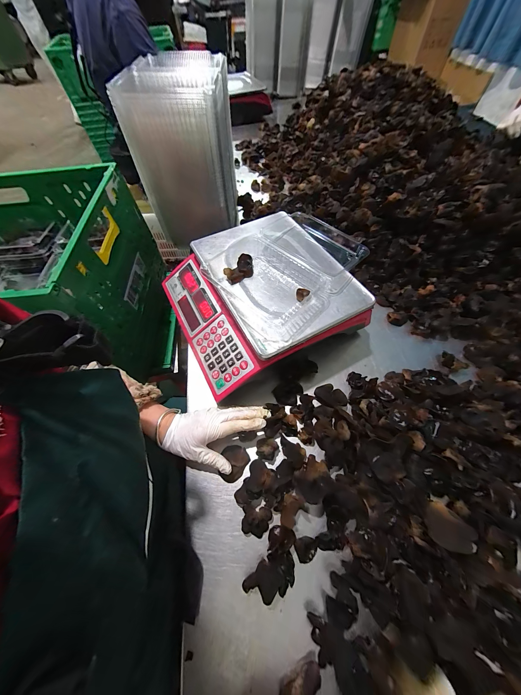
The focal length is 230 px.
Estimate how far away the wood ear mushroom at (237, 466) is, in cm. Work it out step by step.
Endpoints: (232, 444), (232, 483)
True span ~ 5.8 cm
Apparent span = 483 - 444 = 39 px
Distance from the camera = focal length * true span / apparent span = 230 * 5.8 / 39 = 34.2 cm
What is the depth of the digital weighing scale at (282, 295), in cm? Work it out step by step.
Endpoints: (186, 339), (365, 249)
True span ~ 38.6 cm
Apparent span = sqrt((365 - 186)**2 + (339 - 249)**2) = 200 px
Distance from the camera = focal length * true span / apparent span = 230 * 38.6 / 200 = 44.4 cm
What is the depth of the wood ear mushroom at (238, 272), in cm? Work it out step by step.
Endpoints: (223, 273), (252, 259)
True span ~ 5.7 cm
Apparent span = sqrt((252 - 223)**2 + (273 - 259)**2) = 32 px
Distance from the camera = focal length * true span / apparent span = 230 * 5.7 / 32 = 41.0 cm
